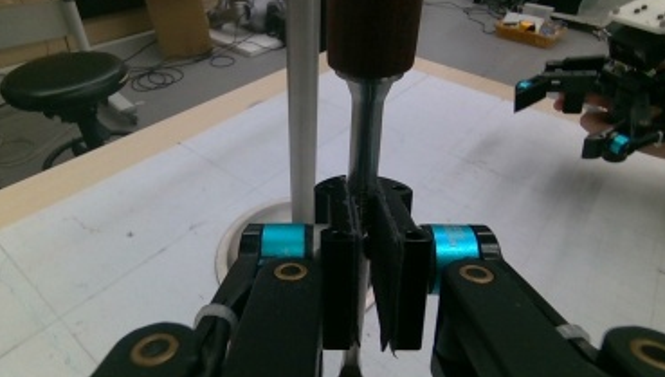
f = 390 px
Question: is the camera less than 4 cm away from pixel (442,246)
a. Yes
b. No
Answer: b

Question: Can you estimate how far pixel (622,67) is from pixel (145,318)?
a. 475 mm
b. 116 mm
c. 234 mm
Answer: a

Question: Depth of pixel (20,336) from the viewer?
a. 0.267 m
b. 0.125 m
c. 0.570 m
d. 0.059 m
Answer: a

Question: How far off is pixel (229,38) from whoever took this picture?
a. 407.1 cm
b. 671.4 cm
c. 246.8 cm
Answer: c

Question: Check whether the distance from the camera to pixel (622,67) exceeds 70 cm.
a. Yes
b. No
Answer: b

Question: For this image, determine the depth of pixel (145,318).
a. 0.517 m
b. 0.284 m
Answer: b

